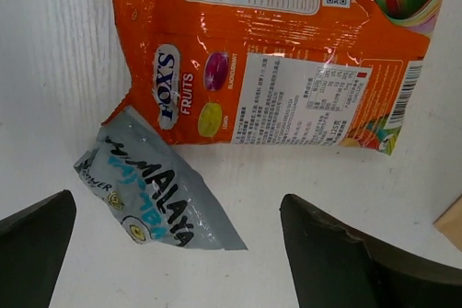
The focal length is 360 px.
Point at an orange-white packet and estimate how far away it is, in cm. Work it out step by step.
Location: (282, 44)
Edges: (117, 30), (428, 44)
Size in the image = sqrt((428 - 117)^2 + (44 - 30)^2) = 311 px
Actual size: about 14.7 cm
Depth = focal length * actual size / size in the image = 360 * 14.7 / 311 = 17.0 cm
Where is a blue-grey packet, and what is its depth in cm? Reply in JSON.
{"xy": [150, 196], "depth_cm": 18.1}
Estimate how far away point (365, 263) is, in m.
0.08
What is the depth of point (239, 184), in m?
0.23
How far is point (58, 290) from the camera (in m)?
0.27
